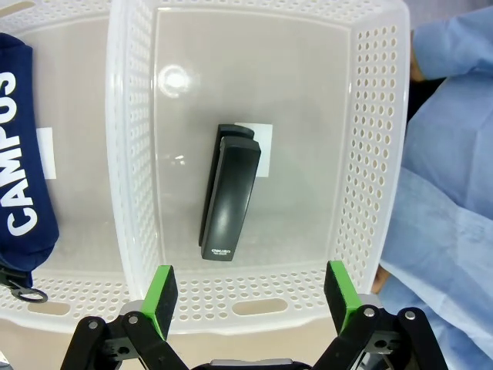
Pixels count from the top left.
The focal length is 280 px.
What is the maximum extent of the black stapler? (in cm) Digits only.
Answer:
12.0
camera to the black stapler distance pls
(in cm) Digits only.
Answer:
21.6
